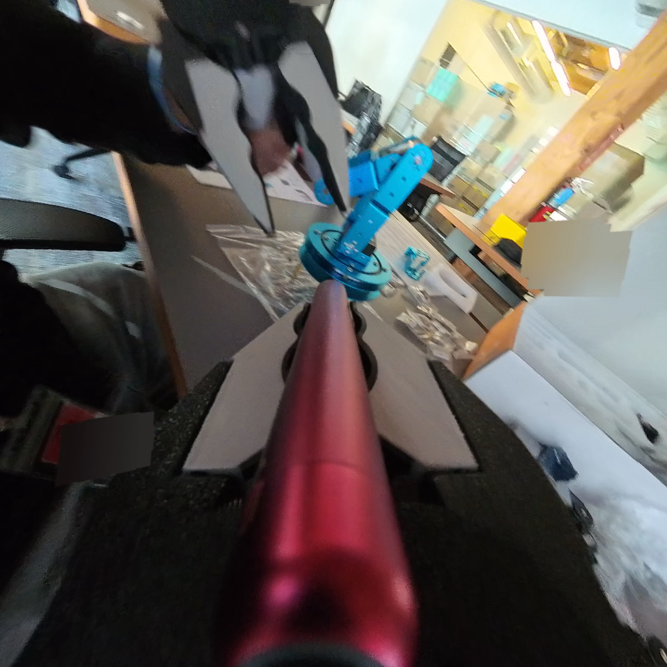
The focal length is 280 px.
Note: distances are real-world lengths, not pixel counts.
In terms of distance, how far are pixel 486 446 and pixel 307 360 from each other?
0.050m

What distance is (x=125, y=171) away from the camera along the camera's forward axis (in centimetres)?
37.1

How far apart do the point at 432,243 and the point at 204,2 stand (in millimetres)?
4228

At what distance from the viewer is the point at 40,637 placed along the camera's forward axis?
1.62 inches

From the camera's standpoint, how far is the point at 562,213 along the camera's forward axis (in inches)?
122.15

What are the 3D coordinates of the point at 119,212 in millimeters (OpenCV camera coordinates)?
(-1082, -612, 1414)

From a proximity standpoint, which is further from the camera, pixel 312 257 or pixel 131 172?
pixel 131 172

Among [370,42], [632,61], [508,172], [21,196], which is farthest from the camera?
[370,42]

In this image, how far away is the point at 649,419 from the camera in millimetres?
494

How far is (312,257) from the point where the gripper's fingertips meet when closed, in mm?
185

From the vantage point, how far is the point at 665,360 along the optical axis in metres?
0.451

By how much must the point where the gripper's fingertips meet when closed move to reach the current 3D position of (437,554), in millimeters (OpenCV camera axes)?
(18, 52, -106)

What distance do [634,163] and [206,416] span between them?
15.067 feet

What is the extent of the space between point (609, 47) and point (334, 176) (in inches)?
191.98

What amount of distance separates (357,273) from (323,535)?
29.9 cm

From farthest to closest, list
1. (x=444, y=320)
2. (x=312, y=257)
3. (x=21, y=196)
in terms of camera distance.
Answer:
1. (x=21, y=196)
2. (x=444, y=320)
3. (x=312, y=257)

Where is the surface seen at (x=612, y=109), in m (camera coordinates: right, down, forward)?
(1.872, -1.503, 1.879)

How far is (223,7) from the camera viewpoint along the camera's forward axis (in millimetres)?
157

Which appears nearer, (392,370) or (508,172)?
(392,370)

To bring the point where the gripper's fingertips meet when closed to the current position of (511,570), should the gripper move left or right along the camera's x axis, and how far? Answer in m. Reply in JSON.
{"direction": "right", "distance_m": 0.029}

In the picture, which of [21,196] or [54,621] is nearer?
[54,621]

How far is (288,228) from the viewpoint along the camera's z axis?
48.0cm

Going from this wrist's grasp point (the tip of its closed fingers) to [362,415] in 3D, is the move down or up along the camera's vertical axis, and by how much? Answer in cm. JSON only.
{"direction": "down", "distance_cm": 3.4}

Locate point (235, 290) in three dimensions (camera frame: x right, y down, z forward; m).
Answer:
(-0.112, -0.049, 0.320)

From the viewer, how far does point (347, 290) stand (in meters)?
0.325

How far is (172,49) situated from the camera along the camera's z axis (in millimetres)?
154

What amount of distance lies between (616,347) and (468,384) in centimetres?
32.1
